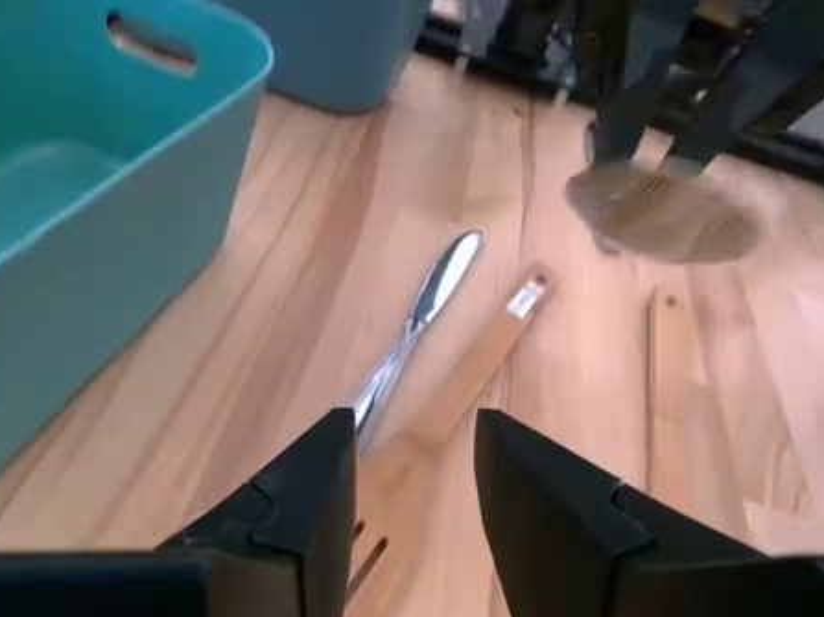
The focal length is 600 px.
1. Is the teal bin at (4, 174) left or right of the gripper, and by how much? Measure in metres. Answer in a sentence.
With respect to the gripper tips, the lateral displacement of the teal bin at (4, 174) is 0.230 metres left.
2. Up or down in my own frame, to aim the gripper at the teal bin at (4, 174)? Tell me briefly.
Move up.
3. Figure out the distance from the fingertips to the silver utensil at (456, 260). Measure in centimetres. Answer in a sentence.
From the fingertips, the distance to the silver utensil at (456, 260) comes to 30.4 centimetres.
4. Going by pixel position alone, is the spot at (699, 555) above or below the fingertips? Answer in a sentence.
The spot at (699, 555) appears below the fingertips in the picture.
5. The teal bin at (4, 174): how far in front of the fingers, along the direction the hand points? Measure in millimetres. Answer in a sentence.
Along the gripper's pointing direction, the teal bin at (4, 174) lies ahead of the fingertips by 275 millimetres.
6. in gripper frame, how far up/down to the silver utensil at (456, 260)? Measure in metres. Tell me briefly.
You'd move 0.033 metres down.
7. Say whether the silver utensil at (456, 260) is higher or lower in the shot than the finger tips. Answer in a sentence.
The silver utensil at (456, 260) is higher in the shot.
